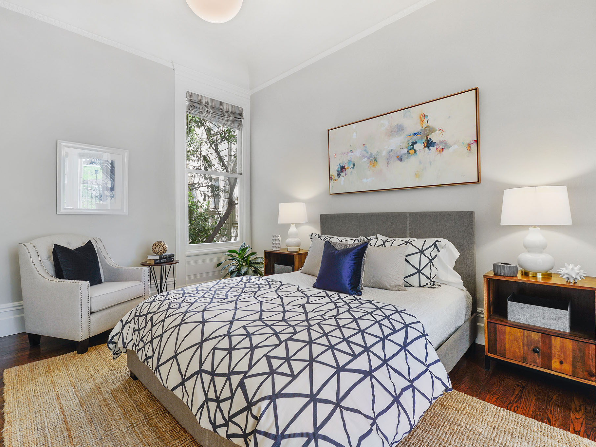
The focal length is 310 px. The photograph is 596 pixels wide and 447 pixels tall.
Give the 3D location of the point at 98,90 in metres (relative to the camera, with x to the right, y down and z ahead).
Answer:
(-2.15, -1.43, 3.30)

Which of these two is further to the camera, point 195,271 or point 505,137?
point 195,271

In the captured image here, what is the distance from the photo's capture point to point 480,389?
1.91 meters

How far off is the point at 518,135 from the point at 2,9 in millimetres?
4528

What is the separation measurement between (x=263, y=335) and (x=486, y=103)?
8.12 feet

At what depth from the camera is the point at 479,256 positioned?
2560mm

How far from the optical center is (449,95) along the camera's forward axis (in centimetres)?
265

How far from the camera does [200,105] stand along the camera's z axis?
163 inches

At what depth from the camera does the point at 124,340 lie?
6.23 ft

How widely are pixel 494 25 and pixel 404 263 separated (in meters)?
1.98

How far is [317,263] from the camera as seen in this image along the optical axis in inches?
105

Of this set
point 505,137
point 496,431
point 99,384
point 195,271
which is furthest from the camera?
point 195,271

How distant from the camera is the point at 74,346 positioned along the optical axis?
2549 mm

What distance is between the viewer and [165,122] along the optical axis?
12.6 feet

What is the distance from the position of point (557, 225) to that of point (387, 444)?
2.06 meters

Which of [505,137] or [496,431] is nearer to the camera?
[496,431]

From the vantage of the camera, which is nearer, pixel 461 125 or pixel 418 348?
pixel 418 348

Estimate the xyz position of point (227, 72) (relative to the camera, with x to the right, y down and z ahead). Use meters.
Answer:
(-0.97, -2.09, 4.27)

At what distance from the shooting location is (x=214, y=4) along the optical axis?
230cm

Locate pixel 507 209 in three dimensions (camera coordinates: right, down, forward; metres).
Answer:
(1.41, -0.09, 2.11)

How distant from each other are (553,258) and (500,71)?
1.46 meters

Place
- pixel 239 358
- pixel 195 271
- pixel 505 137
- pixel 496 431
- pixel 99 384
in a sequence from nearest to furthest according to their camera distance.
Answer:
pixel 239 358, pixel 496 431, pixel 99 384, pixel 505 137, pixel 195 271

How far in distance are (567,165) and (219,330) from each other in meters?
2.51
